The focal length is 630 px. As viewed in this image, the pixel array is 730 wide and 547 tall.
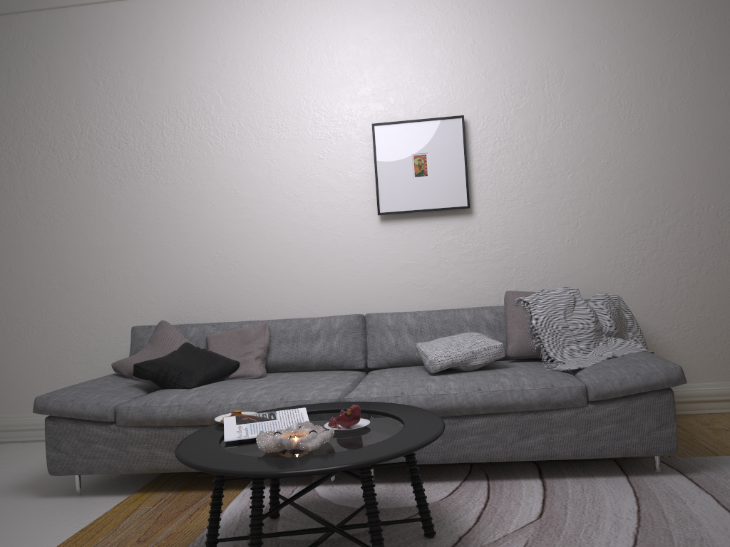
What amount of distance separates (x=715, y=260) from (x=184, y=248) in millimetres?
3344

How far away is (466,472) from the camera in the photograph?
2995 millimetres

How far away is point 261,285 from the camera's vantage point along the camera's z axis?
13.5 feet

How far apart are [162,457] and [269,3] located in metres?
2.86

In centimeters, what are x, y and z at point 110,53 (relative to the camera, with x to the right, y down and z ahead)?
(-187, -147, 422)

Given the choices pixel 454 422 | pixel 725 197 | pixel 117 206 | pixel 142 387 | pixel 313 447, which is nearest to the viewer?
pixel 313 447

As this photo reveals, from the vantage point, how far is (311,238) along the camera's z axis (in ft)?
13.4

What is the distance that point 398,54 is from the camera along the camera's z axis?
400cm

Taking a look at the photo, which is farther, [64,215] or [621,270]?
[64,215]

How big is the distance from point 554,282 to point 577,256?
21cm

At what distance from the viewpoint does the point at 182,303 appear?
4.18 meters

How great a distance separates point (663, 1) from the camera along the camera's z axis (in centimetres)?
382

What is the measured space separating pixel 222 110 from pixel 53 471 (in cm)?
236

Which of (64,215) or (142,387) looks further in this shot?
(64,215)

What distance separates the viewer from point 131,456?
3.02 m

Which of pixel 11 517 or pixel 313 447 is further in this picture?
pixel 11 517

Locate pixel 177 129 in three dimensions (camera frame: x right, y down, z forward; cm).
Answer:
(-141, -96, 417)

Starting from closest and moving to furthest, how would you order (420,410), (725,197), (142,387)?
1. (420,410)
2. (142,387)
3. (725,197)

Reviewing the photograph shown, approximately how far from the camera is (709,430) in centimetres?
345

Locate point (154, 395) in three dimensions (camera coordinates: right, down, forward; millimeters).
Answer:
(-1171, 603, 3135)

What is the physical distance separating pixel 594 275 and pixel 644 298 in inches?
13.0

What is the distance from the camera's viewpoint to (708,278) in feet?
12.5

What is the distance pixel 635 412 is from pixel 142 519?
7.13 ft
